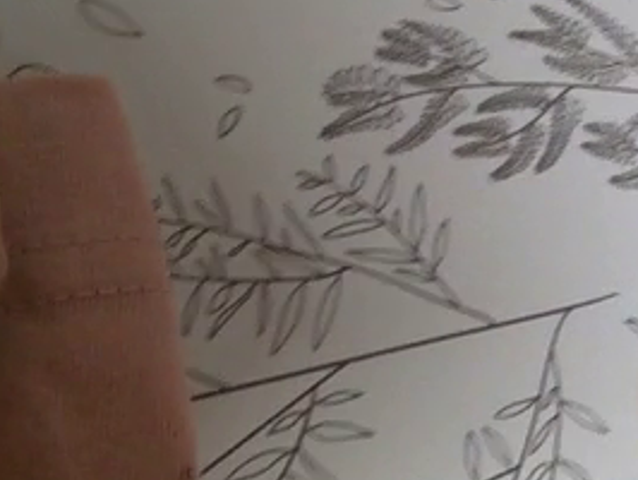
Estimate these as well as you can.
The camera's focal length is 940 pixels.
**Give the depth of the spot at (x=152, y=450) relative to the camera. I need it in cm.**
Its depth is about 10.0 cm.

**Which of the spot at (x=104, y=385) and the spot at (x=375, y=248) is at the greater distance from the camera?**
It would be the spot at (x=375, y=248).

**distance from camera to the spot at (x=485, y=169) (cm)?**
Close to 14.4 cm.

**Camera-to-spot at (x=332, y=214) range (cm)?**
Estimated at 12.9 cm.

